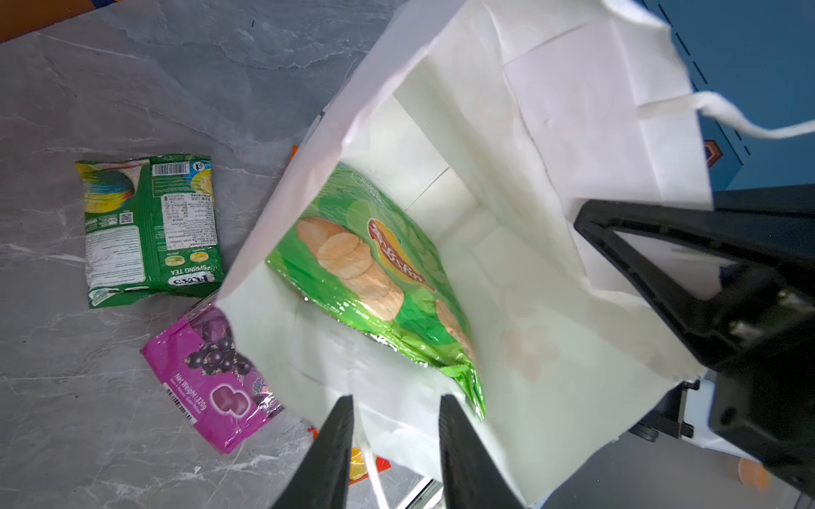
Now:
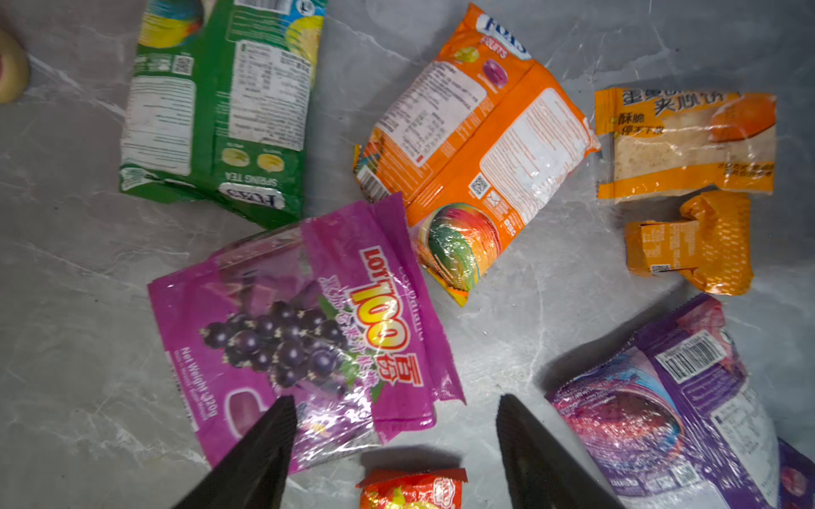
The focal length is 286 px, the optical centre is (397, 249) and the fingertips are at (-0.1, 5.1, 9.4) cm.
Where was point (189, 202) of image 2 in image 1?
[146, 298]
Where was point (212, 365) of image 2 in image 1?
[196, 379]
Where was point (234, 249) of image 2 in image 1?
[190, 311]
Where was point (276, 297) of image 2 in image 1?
[226, 326]
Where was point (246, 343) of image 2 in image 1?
[215, 358]
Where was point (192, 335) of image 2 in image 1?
[180, 365]
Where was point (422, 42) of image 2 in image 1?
[274, 166]
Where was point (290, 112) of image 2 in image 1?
[204, 225]
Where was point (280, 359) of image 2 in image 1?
[237, 359]
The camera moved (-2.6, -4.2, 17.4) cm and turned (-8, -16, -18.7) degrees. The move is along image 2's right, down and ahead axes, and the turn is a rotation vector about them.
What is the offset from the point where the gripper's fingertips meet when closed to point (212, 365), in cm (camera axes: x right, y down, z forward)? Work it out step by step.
Same point in image 1: (196, 379)
Lens distortion: small
Corrected for the turn = (196, 379) rotated by (8, 16, 18.7) degrees = (283, 273)
Parallax in y = 273 - 365 = -92 px
Pixels from centre = 273 - 249 = 24 px
Depth = (focal length * move down - pixels from centre * move ahead) / parallax = (286 * (-4.2) - 24 * 17.4) / (-92) = (-1201.2 - 417.6) / (-92) = -1618.8 / (-92) = 17.6 cm
Right of the camera ≈ -11.4 cm
Down from the camera ≈ 6.7 cm
Offset = (right, down, depth) - fingertips = (-11.4, 6.7, 17.6) - (-0.1, 5.1, 9.4) = (-11.3, 1.6, 8.2) cm
Is that point where the fingertips would close? no
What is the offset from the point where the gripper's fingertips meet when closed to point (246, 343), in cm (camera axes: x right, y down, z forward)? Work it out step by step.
Same point in image 1: (215, 358)
Lens distortion: small
Corrected for the turn = (215, 358) rotated by (8, 16, 18.7) degrees = (300, 262)
Parallax in y = 262 - 343 = -81 px
Pixels from centre = 262 - 249 = 13 px
Depth = (focal length * move down - pixels from centre * move ahead) / parallax = (286 * (-4.2) - 13 * 17.4) / (-81) = (-1201.2 - 226.2) / (-81) = -1427.4 / (-81) = 17.6 cm
Right of the camera ≈ -9.2 cm
Down from the camera ≈ 5.4 cm
Offset = (right, down, depth) - fingertips = (-9.2, 5.4, 17.6) - (-0.1, 5.1, 9.4) = (-9.1, 0.3, 8.2) cm
Is that point where the fingertips would close? no
